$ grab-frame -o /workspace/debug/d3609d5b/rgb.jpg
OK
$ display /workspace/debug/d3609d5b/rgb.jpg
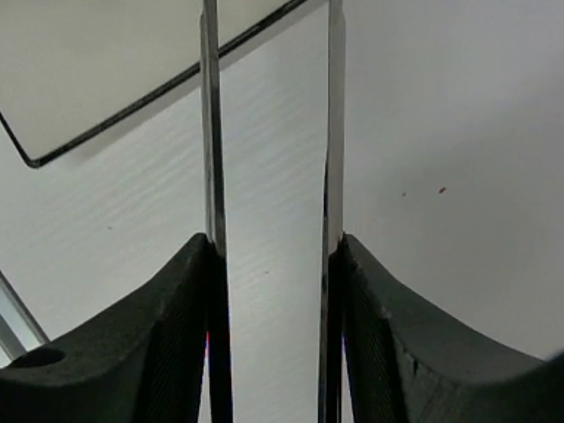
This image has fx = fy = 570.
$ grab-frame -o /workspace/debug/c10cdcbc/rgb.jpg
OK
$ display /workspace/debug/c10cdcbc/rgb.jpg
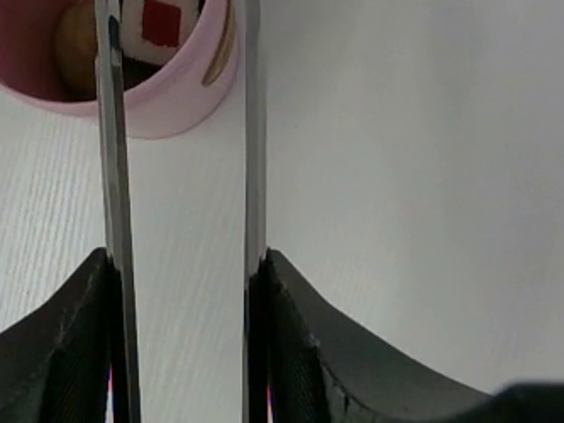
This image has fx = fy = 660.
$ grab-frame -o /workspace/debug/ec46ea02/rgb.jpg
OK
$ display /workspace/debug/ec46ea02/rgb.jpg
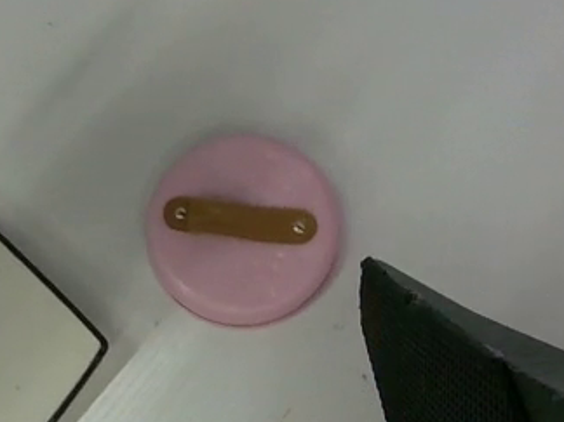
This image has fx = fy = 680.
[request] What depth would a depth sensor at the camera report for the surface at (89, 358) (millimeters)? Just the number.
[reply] 354
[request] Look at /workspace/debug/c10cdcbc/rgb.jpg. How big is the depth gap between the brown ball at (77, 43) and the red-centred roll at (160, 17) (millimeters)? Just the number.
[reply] 51
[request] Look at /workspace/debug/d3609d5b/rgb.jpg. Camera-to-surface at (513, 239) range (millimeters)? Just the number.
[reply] 273
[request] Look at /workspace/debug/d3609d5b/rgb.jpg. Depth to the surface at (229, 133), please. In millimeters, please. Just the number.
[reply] 266
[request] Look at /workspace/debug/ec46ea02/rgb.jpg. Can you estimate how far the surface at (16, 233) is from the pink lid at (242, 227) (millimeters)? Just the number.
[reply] 141
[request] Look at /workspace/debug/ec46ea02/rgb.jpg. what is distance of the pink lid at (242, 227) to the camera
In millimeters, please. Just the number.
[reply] 360
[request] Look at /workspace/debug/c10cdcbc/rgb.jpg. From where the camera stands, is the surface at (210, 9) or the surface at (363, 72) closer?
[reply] surface at (210, 9)
